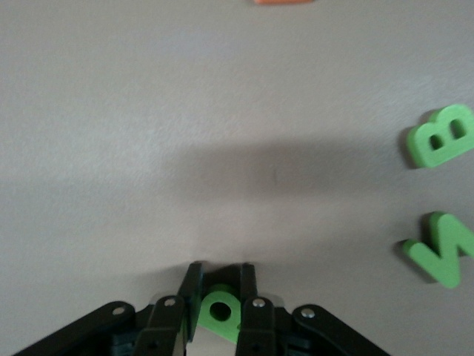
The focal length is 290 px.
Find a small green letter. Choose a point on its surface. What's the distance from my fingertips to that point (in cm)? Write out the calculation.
Where the fingertips would meet: pixel (221, 289), depth ≈ 16.4 cm
Small green letter: pixel (437, 141), depth ≈ 14.6 cm
Forward = object depth − fingertip depth = 14.6 − 16.4 = -1.8 cm
Right of the fingertips ≈ 11.2 cm
Down from the fingertips ≈ -8.3 cm
Distance = √(forward² + right² + down²) = √((-1.8)² + 11.2² + (-8.3)²) = 14.1 cm
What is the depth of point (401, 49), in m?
0.147
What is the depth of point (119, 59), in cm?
15.0
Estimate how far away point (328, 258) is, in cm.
15.8
